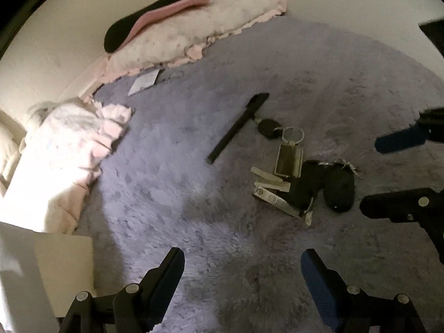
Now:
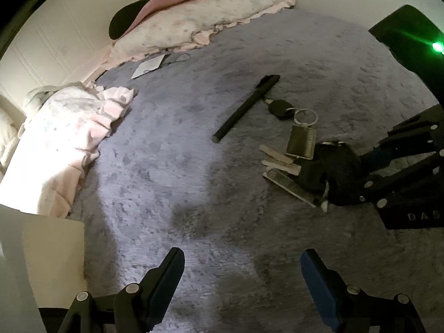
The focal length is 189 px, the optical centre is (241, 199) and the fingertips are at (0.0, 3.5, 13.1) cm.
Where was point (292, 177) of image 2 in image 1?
[280, 194]
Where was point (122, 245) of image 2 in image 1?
[128, 258]
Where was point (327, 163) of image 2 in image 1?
[313, 180]
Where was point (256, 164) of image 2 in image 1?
[246, 184]
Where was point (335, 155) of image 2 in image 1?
[320, 171]
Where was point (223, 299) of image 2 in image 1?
[220, 304]
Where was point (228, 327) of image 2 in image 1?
[224, 328]
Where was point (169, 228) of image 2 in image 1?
[171, 243]
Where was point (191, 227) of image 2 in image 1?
[191, 242]
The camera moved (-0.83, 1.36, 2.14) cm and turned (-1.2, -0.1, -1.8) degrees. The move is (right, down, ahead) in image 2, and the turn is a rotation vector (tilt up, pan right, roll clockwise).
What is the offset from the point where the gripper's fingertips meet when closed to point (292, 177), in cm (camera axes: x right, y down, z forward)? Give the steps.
In image 1: (280, 194)
Lens distortion: too large to triangulate
Depth by eye ≈ 16.6 cm
Right of the camera = (x - centre x) × depth / focal length = (292 - 241) × 16.6 / 189 = 4.5 cm
Down from the camera = (y - centre y) × depth / focal length = (177 - 199) × 16.6 / 189 = -1.9 cm
From the fingertips = (right, down, depth) - fingertips = (4.5, -1.9, 16.6) - (0.0, 3.5, 13.1) = (4.5, -5.4, 3.5) cm
Between the fingers? no
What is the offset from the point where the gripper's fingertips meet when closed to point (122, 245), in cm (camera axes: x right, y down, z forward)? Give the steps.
In image 1: (128, 258)
Lens distortion: too large to triangulate
Depth by eye ≈ 16.9 cm
Right of the camera ≈ -12.7 cm
Down from the camera ≈ 4.9 cm
From the fingertips = (right, down, depth) - fingertips = (-12.7, 4.9, 16.9) - (0.0, 3.5, 13.1) = (-12.7, 1.4, 3.8) cm
Between the fingers? no
